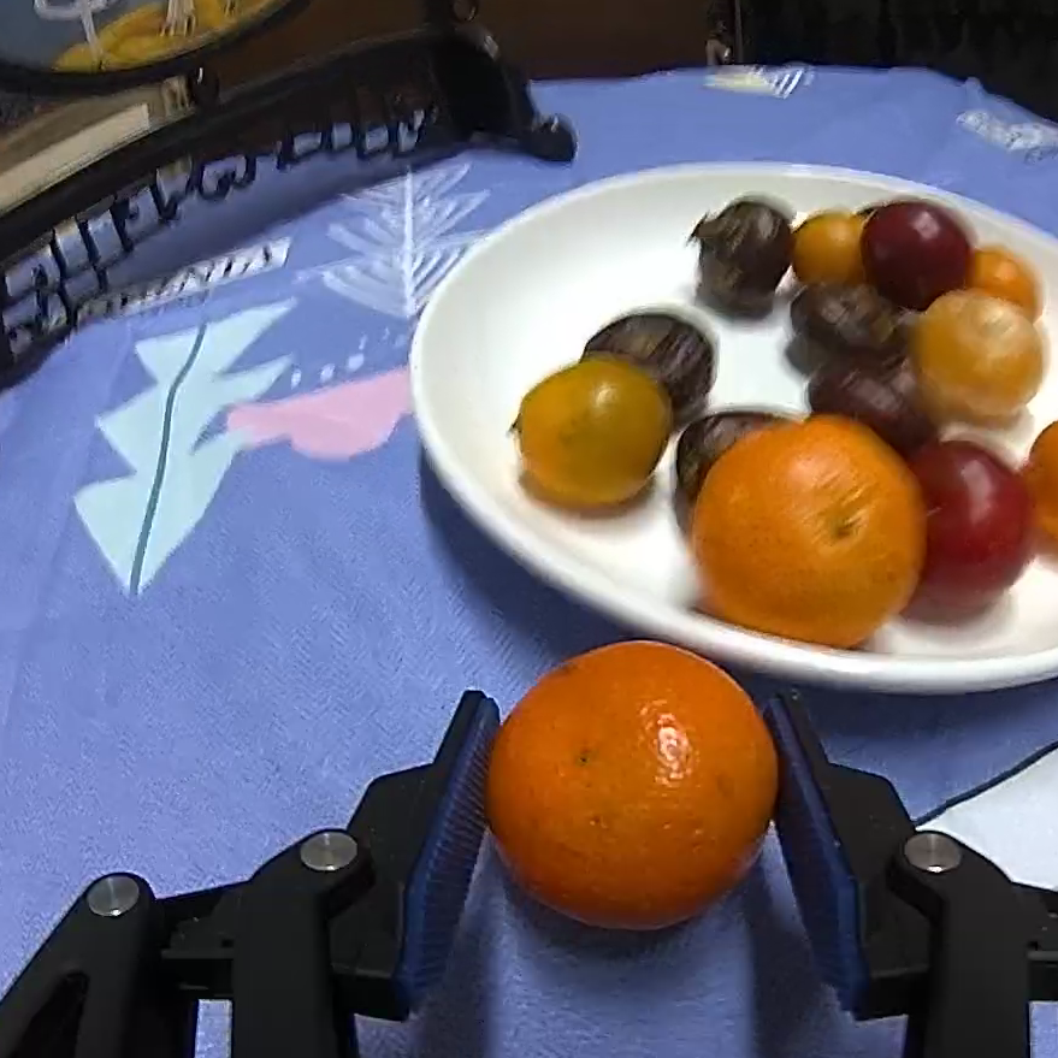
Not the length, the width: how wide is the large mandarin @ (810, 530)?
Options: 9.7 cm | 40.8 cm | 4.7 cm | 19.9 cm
4.7 cm
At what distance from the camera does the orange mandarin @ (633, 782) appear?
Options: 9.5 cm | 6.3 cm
9.5 cm
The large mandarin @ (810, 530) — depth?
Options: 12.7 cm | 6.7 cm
12.7 cm
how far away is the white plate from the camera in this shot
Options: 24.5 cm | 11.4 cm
24.5 cm
